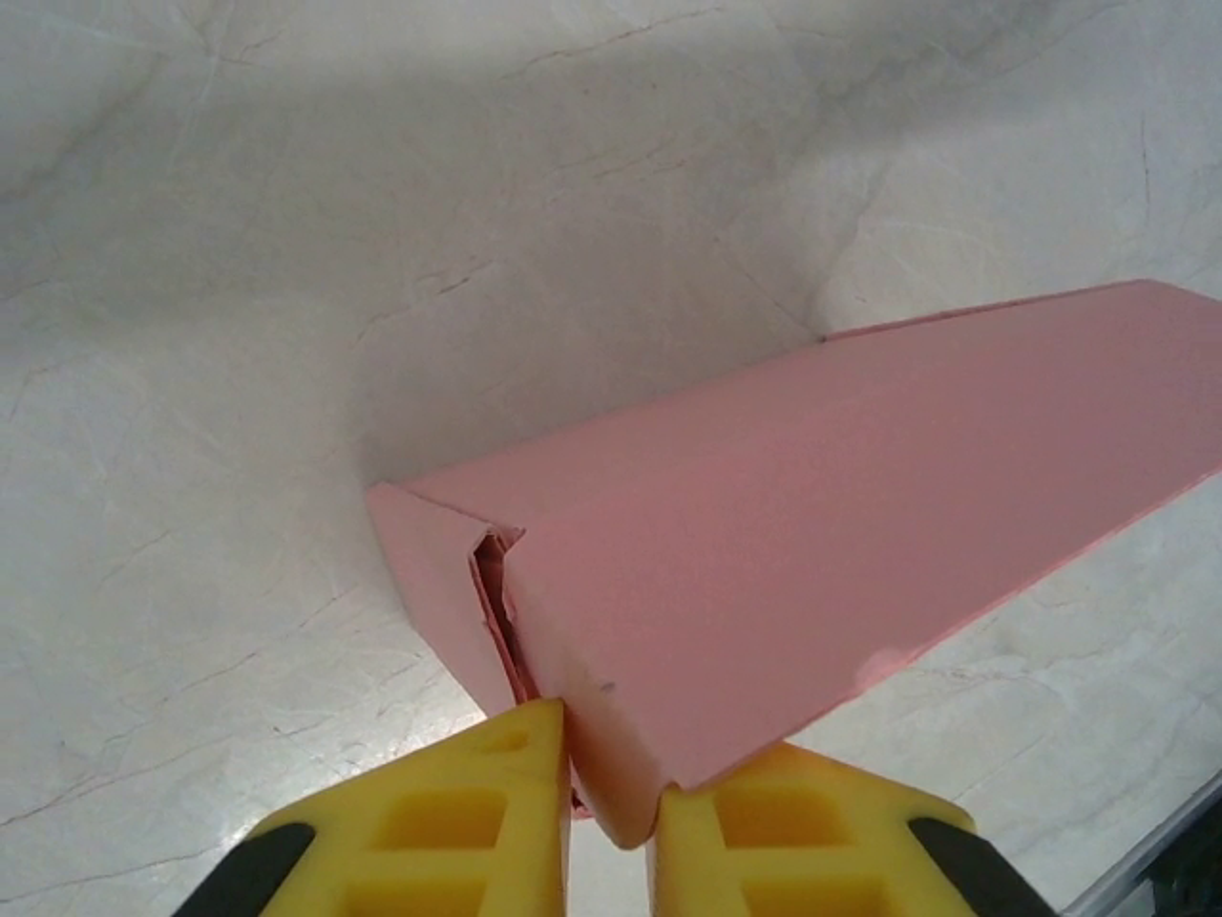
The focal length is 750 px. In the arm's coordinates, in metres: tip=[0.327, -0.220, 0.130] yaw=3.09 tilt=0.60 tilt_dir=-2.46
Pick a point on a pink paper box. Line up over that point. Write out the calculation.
Pink paper box: at (701, 564)
Where the gripper would land: (606, 744)
Offset right in the picture: about 0.010 m
Offset up in the picture: about 0.023 m
Picture right, in the arm's axes = (cos(yaw), sin(yaw)) = (cos(3.09), sin(3.09)) = (-0.999, 0.052)
Picture up, in the arm's axes = (-sin(yaw), cos(yaw)) = (-0.052, -0.999)
Move = offset right * picture right + offset up * picture up = 0.010 * (-0.999, 0.052) + 0.023 * (-0.052, -0.999) = (-0.011, -0.022) m
Goal = tip + move = (0.327, -0.220) + (-0.011, -0.022) = (0.316, -0.242) m
Length of the move = sqrt((-0.011)^2 + (-0.022)^2) = 0.025 m
Already lined up (within 0.02 m)? 0.025 >= 0.02, so no
